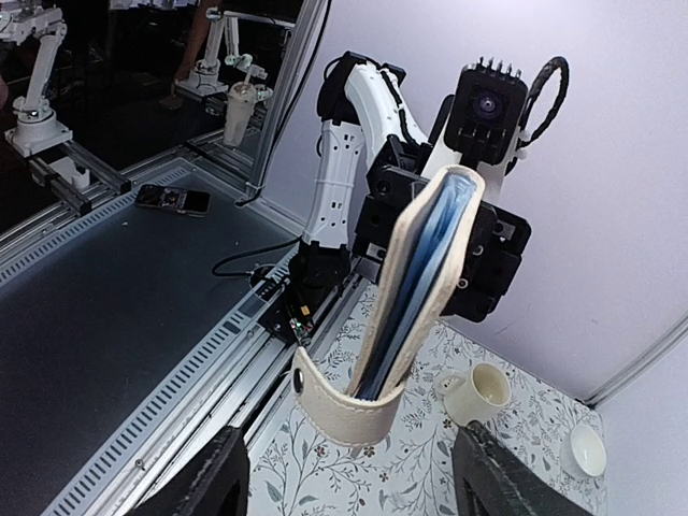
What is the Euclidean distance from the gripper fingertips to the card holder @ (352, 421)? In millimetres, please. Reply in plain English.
Estimated at 9 mm.
